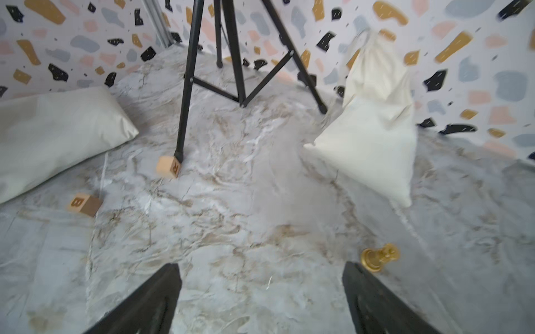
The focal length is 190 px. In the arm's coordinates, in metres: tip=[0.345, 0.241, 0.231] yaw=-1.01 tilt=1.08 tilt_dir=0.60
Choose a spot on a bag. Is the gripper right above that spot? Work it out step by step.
Bag: pixel (366, 143)
Going straight down, the gripper lands at: (273, 296)
Error right in the image ~ 0.153 m
Error up in the image ~ 0.187 m
Image right, in the arm's axes = (cos(yaw), sin(yaw)) = (cos(-1.01), sin(-1.01)) = (0.532, -0.847)
Image up, in the arm's axes = (-sin(yaw), cos(yaw)) = (0.847, 0.532)
Move = error right * image right + error up * image up = 0.153 * (0.532, -0.847) + 0.187 * (0.847, 0.532) = (0.240, -0.030) m
Target = tip + move = (0.345, 0.241) + (0.240, -0.030) = (0.585, 0.211) m
Length of the move = sqrt(0.240**2 + (-0.030)**2) = 0.242 m
Lined up (within 0.02 m)? 0.242 >= 0.02, so no
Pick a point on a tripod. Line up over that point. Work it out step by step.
Tripod: pixel (242, 99)
Going straight down, the gripper lands at: (273, 296)
Error right in the image ~ -0.061 m
Error up in the image ~ 0.347 m
Image right, in the arm's axes = (cos(yaw), sin(yaw)) = (cos(-1.01), sin(-1.01)) = (0.532, -0.847)
Image up, in the arm's axes = (-sin(yaw), cos(yaw)) = (0.847, 0.532)
Move = error right * image right + error up * image up = -0.061 * (0.532, -0.847) + 0.347 * (0.847, 0.532) = (0.261, 0.236) m
Target = tip + move = (0.345, 0.241) + (0.261, 0.236) = (0.606, 0.477) m
Length of the move = sqrt(0.261**2 + 0.236**2) = 0.352 m
Already lined up (within 0.02 m)? 0.352 >= 0.02, so no
